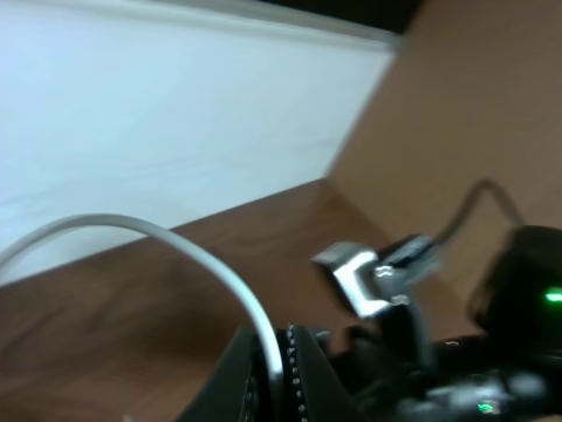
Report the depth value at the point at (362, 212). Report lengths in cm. 99.7 centimeters
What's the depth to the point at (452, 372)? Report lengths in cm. 21.8 centimeters
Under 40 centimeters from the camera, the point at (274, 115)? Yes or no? No
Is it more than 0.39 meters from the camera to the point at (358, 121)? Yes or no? Yes
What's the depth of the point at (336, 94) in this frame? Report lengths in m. 0.778 meters
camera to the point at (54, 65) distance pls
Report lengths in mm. 346 millimeters
